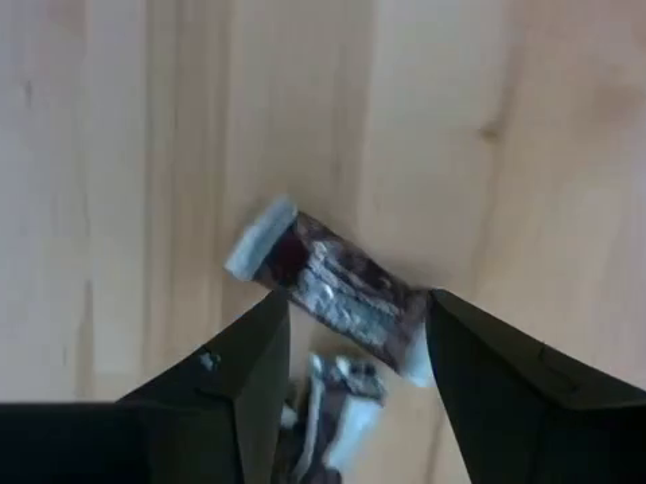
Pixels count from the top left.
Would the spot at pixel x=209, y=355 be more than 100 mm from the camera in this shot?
Nope.
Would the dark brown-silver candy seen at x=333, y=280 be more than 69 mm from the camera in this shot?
Yep.
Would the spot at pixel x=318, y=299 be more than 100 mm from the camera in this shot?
Yep.
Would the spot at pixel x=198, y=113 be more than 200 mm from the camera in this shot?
Nope.
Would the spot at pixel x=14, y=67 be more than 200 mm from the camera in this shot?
Nope.
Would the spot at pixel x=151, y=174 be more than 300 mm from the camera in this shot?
Nope.
